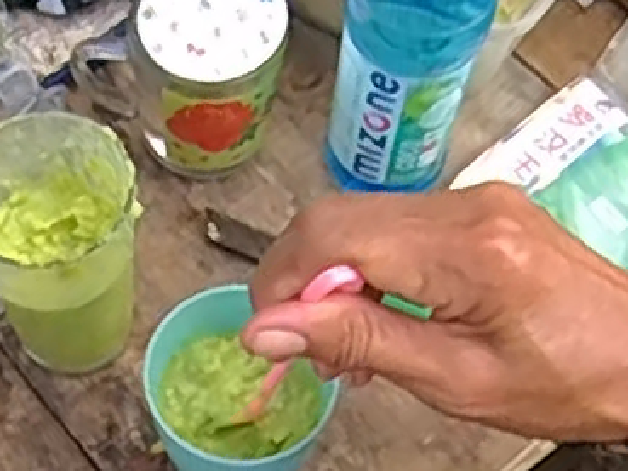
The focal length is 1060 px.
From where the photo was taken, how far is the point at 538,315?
0.277 metres

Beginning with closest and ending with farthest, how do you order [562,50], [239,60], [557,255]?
[557,255] < [239,60] < [562,50]

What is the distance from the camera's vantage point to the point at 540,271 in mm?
276

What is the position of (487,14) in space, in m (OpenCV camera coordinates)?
(0.072, -0.092, 0.455)

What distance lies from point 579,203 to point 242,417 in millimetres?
222

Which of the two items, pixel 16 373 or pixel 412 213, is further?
pixel 16 373

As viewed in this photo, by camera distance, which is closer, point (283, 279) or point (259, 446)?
point (283, 279)

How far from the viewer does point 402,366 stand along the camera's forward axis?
28.8cm

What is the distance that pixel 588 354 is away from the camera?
0.280 metres

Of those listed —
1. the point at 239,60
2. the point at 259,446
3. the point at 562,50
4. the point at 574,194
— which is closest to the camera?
the point at 259,446

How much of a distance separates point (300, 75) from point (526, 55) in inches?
5.14

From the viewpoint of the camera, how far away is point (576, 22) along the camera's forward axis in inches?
25.03

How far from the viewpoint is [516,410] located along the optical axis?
0.943ft

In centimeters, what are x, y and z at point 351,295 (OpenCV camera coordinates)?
(1.0, 1.6, 29.0)

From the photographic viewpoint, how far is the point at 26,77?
1.742ft

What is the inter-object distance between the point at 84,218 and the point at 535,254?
8.77 inches

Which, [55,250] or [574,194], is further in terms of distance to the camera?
[574,194]

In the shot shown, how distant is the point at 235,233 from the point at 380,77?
4.59 inches

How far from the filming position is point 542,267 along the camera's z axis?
27.7cm

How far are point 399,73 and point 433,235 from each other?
0.200 metres

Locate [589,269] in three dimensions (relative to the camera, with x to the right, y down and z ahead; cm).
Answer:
(7.4, 0.9, 29.3)

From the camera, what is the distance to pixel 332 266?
0.915 ft

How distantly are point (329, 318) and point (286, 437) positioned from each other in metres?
0.144
